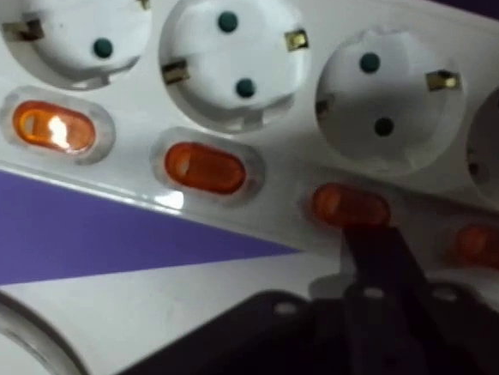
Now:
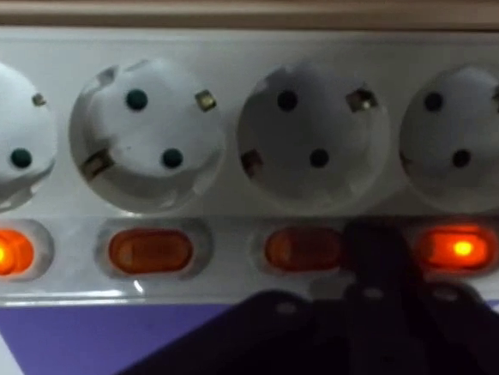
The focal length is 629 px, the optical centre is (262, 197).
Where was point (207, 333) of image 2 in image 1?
on the gripper
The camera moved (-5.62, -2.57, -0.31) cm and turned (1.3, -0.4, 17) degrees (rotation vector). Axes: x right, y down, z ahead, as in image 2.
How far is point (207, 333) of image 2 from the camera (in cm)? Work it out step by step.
Match in image 1: it moves with the camera, so can't triangulate
Estimated depth ≈ 11.1 cm
